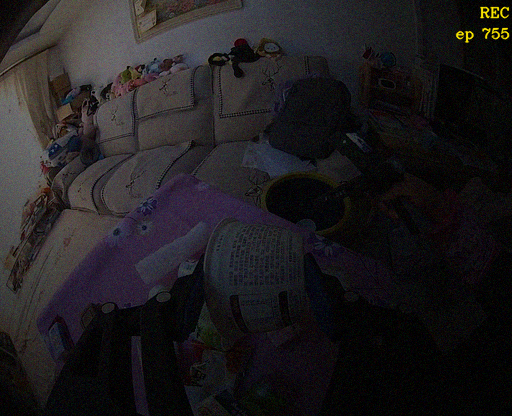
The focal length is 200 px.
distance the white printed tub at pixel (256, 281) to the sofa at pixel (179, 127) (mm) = 1435
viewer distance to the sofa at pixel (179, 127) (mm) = 1266
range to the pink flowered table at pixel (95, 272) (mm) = 319
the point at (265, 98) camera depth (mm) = 1080
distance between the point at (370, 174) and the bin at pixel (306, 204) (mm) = 379
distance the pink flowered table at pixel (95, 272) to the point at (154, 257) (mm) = 230
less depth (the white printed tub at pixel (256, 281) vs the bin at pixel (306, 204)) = white printed tub
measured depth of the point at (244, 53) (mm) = 1008
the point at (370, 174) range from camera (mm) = 254
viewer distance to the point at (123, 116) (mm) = 1321
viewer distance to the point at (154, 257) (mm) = 258
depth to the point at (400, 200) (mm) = 250
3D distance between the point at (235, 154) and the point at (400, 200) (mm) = 929
